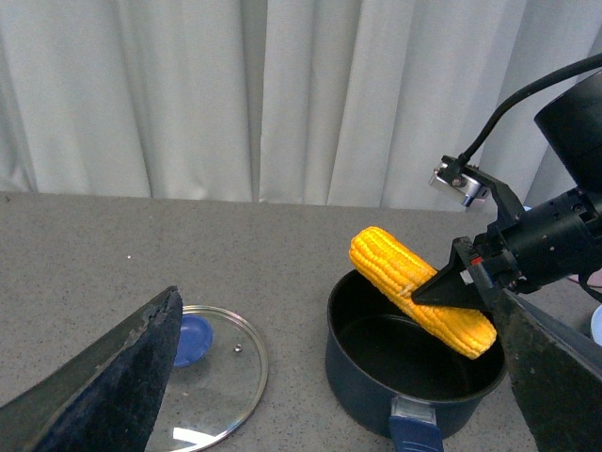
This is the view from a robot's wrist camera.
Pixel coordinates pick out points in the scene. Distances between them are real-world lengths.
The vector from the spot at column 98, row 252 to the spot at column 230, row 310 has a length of 230 mm.
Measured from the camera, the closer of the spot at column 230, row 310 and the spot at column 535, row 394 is the spot at column 535, row 394.
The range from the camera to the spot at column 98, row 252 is 543 mm.
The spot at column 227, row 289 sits 500 mm from the camera.
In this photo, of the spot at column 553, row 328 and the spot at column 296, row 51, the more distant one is the spot at column 296, row 51.
